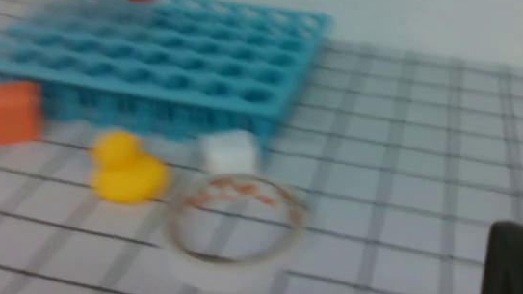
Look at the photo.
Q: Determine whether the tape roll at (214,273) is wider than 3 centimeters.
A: yes
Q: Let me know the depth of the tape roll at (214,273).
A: 32.1 centimeters
